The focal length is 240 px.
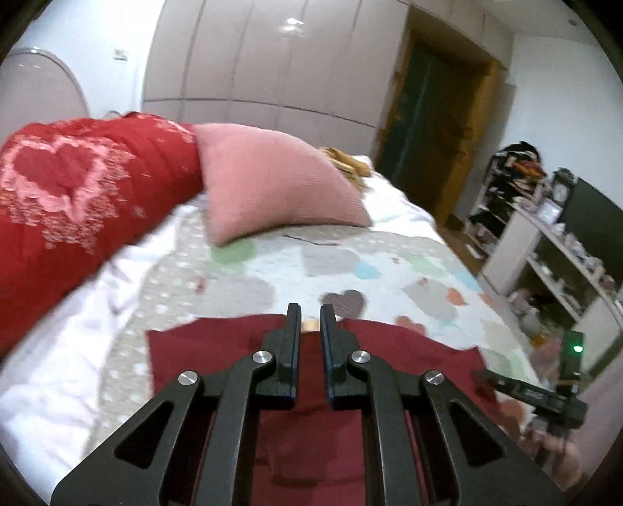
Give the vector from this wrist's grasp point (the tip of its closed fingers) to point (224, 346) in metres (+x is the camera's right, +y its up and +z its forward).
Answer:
(-0.100, -0.074, 0.128)

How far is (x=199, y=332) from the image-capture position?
0.258 metres

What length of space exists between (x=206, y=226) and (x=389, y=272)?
0.383m

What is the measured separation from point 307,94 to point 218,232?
5.703 feet

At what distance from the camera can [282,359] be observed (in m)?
0.077

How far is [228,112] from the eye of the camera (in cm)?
163.4

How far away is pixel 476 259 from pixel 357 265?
203.8 cm

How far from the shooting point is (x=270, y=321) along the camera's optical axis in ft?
1.005

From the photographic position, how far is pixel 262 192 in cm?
42.2

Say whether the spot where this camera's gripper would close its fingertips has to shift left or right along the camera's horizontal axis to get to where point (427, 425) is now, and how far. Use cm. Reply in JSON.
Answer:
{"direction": "right", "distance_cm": 3.5}

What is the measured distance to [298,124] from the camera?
1.757m

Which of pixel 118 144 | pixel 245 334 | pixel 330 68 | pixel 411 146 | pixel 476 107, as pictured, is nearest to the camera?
pixel 245 334

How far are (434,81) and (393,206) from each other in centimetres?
274.0

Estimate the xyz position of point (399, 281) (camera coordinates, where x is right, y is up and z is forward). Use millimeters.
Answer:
(181, -54, 449)

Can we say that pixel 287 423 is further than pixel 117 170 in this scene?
No

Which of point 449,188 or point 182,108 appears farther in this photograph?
point 449,188

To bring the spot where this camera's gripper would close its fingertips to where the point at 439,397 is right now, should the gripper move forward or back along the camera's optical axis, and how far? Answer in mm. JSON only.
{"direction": "back", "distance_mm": 76}

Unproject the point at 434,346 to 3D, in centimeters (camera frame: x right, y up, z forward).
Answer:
(19.9, -14.5, 31.9)

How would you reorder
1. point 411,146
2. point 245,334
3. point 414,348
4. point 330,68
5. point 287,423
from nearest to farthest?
point 287,423, point 245,334, point 414,348, point 330,68, point 411,146

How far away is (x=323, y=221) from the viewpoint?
547 millimetres

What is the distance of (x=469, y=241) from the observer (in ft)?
6.598

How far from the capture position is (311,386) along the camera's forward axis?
9.08 inches

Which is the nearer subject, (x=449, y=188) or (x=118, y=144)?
(x=118, y=144)

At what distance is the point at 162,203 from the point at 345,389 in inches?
19.70

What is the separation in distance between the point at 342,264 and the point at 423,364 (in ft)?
0.774

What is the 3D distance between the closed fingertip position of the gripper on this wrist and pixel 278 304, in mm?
229

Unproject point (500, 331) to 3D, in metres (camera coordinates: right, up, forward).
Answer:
(0.419, -0.168, 0.377)
